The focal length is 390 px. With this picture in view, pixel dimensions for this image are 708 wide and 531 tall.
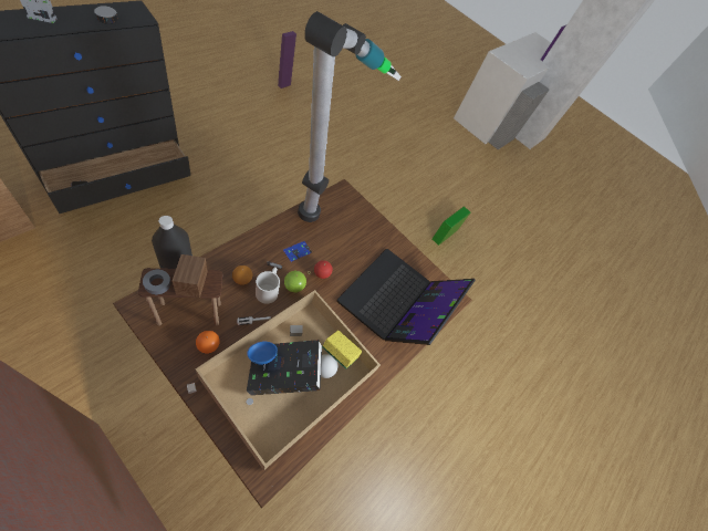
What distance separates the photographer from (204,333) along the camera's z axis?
1.089 metres

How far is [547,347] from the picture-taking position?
240.7cm

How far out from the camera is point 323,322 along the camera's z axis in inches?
49.03

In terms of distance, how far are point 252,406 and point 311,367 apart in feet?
0.637

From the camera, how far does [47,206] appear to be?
7.000 ft

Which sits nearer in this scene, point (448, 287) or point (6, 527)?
point (6, 527)

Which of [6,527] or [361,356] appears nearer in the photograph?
[6,527]

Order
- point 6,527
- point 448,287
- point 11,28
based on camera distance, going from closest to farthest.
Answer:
point 6,527 → point 448,287 → point 11,28

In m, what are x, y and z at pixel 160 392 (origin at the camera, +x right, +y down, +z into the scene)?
(-0.872, 0.572, 1.784)

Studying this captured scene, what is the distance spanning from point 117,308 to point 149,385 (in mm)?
826

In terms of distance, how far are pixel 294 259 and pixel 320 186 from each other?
261mm

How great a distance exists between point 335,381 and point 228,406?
30.2 cm

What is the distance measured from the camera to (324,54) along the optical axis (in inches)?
33.61

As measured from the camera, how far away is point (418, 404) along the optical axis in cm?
203.3

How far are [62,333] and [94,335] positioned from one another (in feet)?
0.438

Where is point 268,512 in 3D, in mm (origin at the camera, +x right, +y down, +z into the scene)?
(-356, 1026, 1639)

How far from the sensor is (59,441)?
999 millimetres

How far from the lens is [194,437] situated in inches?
67.73

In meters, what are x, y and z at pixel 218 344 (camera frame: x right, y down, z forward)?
(-0.378, 0.221, 1.103)

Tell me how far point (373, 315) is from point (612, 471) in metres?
1.783

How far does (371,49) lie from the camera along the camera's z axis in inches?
49.32

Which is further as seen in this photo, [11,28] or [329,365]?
[11,28]

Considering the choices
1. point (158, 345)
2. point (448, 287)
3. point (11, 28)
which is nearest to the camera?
point (158, 345)
